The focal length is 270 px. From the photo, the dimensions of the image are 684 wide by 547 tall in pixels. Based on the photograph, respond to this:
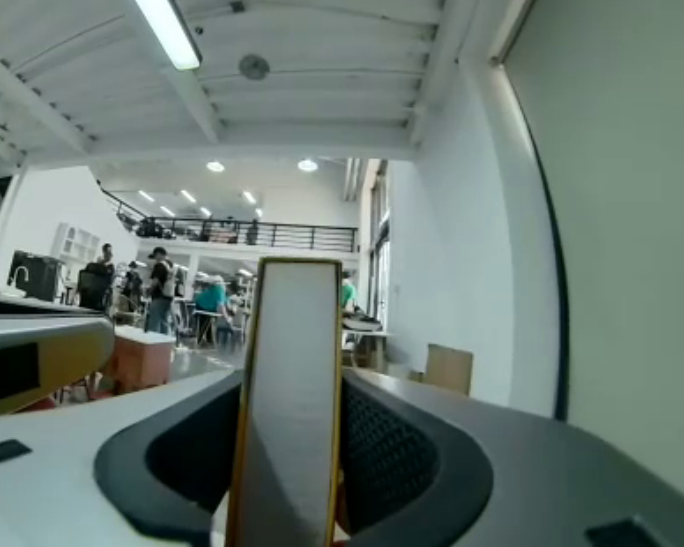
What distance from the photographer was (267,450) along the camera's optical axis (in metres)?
0.081

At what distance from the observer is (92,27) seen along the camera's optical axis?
877 mm

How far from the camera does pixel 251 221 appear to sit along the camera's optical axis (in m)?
4.944

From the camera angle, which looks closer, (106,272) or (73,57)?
(73,57)

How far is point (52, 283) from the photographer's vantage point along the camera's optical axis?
254.3 cm

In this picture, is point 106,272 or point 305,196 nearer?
point 106,272

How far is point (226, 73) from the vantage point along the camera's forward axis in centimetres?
161.1

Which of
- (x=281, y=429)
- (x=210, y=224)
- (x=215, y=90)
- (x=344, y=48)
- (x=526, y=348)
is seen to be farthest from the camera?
(x=210, y=224)

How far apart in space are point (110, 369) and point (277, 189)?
4.338 m

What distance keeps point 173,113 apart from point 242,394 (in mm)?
2962

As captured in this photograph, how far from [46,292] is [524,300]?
5186 millimetres

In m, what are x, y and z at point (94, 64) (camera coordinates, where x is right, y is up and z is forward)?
(-1.997, 1.724, 1.188)

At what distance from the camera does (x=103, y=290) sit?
2890 mm

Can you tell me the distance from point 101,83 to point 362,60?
2343 millimetres

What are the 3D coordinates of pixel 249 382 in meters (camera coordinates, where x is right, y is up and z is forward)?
(-0.032, -0.040, 0.090)

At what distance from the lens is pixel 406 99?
1.996 m

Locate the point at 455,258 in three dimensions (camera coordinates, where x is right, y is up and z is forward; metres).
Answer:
(0.702, 0.082, 1.622)

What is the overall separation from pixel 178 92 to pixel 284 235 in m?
3.690

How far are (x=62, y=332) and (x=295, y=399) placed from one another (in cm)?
9.6

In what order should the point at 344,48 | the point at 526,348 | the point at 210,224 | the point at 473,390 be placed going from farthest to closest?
the point at 210,224, the point at 344,48, the point at 473,390, the point at 526,348

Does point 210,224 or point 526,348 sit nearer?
point 526,348

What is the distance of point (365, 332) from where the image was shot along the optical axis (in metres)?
2.229

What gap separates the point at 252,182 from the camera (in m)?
4.652
